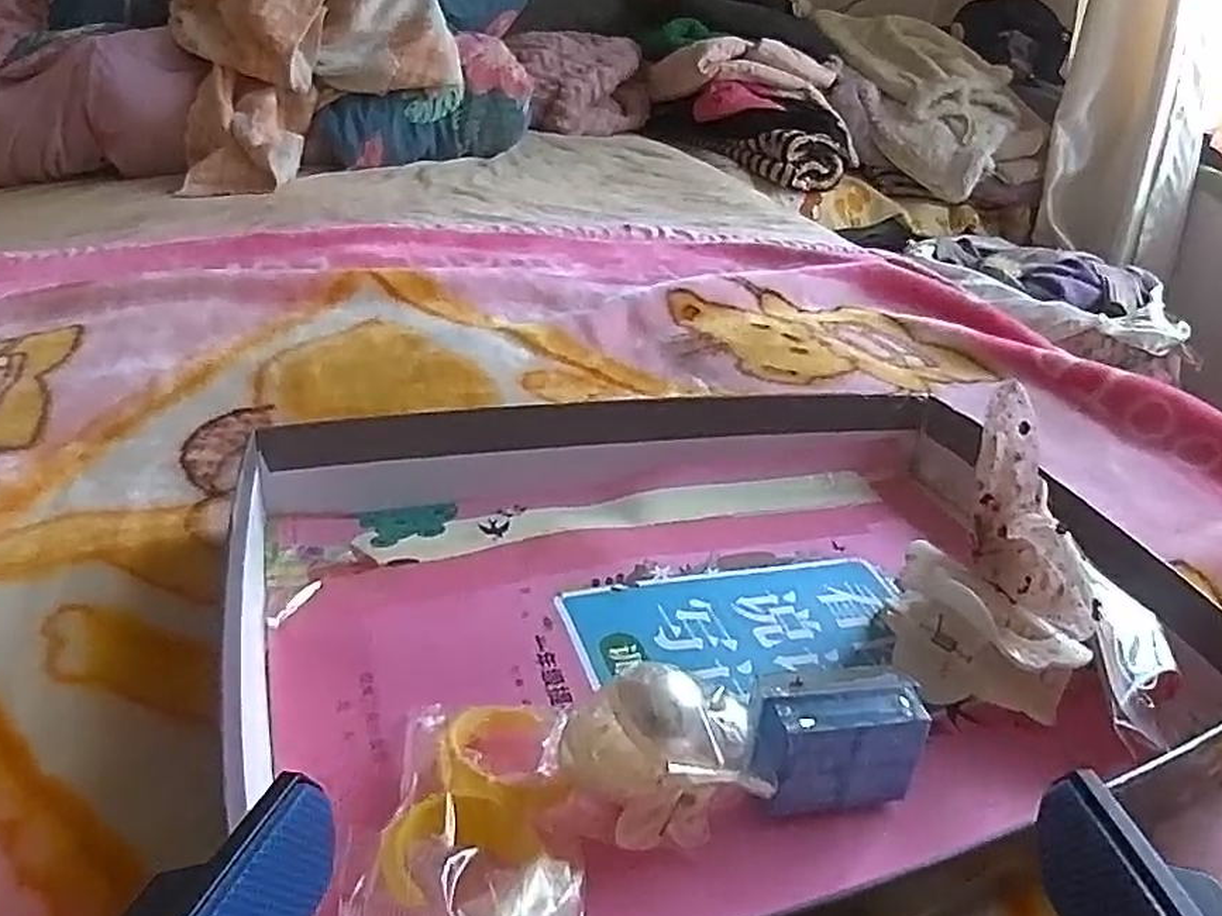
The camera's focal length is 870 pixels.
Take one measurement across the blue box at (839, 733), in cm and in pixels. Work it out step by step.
Actual span ≈ 3.8 cm
Edge pixels: (839, 667), (839, 812)
Span in the image = 812 - 667 = 145 px
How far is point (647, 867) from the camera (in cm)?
19.7
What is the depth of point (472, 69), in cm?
105.0
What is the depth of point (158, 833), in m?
0.18
